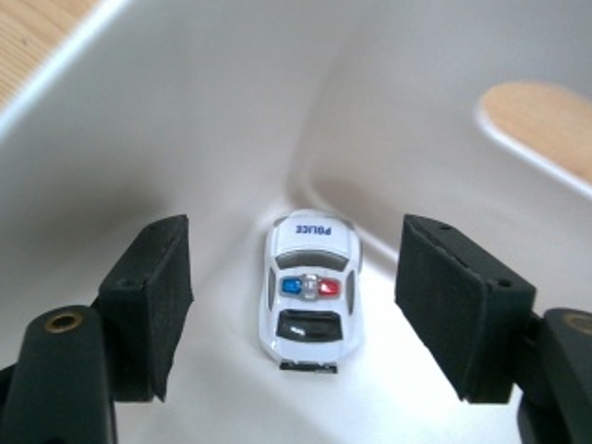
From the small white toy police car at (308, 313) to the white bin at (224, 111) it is 8.5 centimetres.
